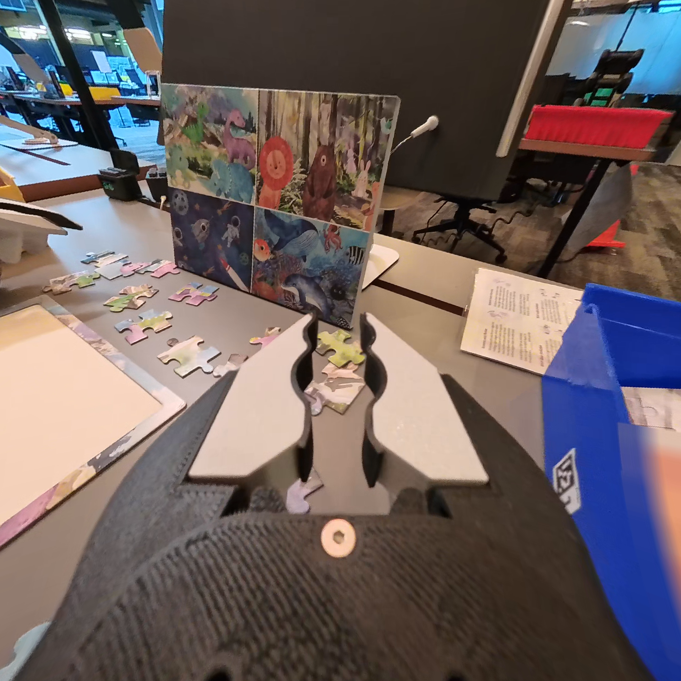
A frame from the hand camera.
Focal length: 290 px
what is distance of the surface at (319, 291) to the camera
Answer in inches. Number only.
13.4

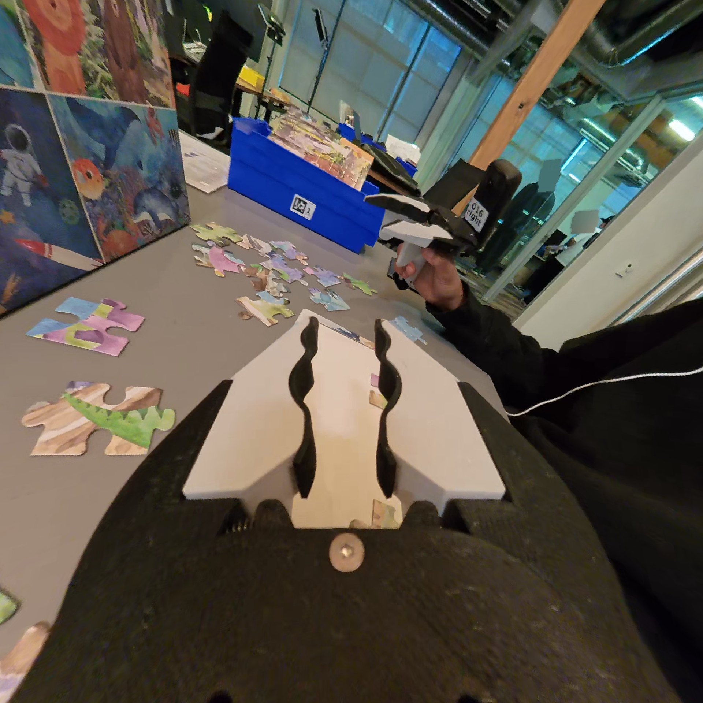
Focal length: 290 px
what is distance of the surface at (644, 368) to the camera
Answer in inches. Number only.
12.2

